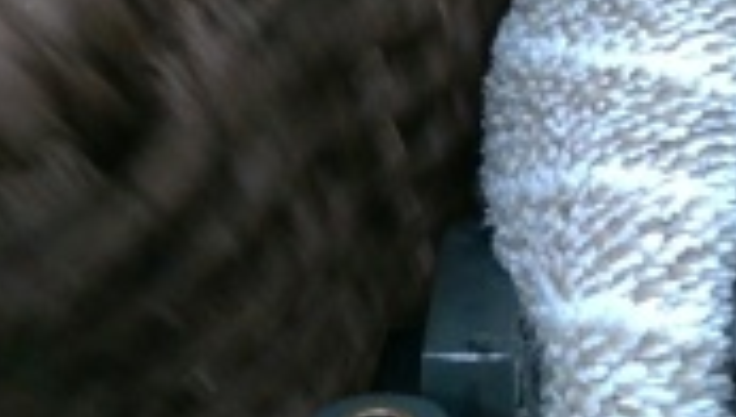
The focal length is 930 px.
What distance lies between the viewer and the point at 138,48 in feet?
0.298

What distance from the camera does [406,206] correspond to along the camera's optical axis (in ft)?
0.326

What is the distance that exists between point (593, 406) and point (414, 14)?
45 millimetres

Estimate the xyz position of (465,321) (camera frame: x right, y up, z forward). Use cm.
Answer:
(0.9, -1.0, 8.0)

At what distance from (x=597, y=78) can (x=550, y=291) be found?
0.020m

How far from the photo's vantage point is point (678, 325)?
0.079 metres

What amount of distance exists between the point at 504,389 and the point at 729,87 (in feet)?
0.113

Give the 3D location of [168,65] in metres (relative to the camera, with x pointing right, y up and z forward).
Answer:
(-0.019, 0.014, 0.093)

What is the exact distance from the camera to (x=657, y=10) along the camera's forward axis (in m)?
0.082

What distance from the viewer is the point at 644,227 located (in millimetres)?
81

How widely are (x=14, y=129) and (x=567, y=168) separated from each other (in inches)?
1.96

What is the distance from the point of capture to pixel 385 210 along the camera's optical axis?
0.097 meters

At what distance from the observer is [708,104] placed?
0.265ft

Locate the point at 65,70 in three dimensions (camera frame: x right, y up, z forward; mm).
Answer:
(-26, 12, 89)

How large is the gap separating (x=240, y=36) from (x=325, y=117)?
0.051 feet

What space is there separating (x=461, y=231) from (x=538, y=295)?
0.015 m

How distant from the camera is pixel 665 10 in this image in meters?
0.082

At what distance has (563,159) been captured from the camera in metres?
0.085
